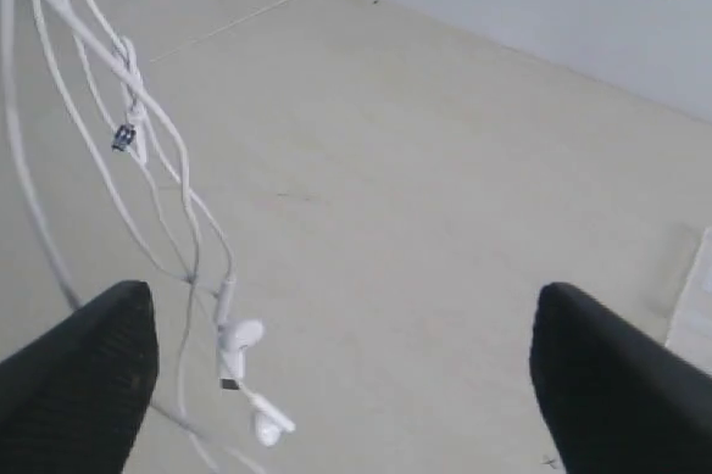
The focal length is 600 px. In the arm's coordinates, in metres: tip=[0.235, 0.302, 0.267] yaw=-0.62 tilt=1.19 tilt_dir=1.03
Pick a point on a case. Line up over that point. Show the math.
Case: pixel (710, 293)
Where the gripper would land: below the image
Error right in the image: about 0.221 m
Error up in the image: about 0.196 m
Image right, in the arm's axes = (cos(yaw), sin(yaw)) = (cos(-0.62), sin(-0.62)) = (0.814, -0.581)
Image up, in the arm's axes = (-sin(yaw), cos(yaw)) = (0.581, 0.814)
Move = error right * image right + error up * image up = 0.221 * (0.814, -0.581) + 0.196 * (0.581, 0.814) = (0.294, 0.031) m
Goal = tip + move = (0.235, 0.302) + (0.294, 0.031) = (0.529, 0.333) m
Distance to move = sqrt(0.294^2 + 0.031^2) = 0.296 m
Lined up before the move (within 0.02 m)? 0.296 >= 0.02, so no
